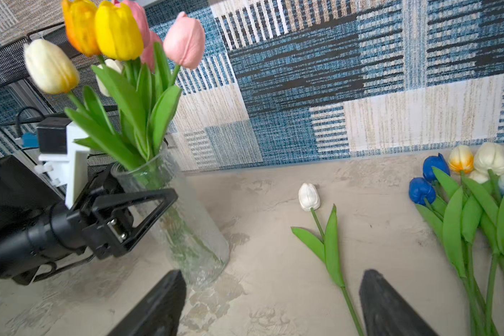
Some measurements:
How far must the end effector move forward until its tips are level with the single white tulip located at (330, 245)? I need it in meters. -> 0.175 m forward.
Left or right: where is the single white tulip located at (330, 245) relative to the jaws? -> Right, I think.
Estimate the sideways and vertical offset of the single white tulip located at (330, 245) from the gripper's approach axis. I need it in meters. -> It's 0.081 m right and 0.170 m down in the gripper's frame.
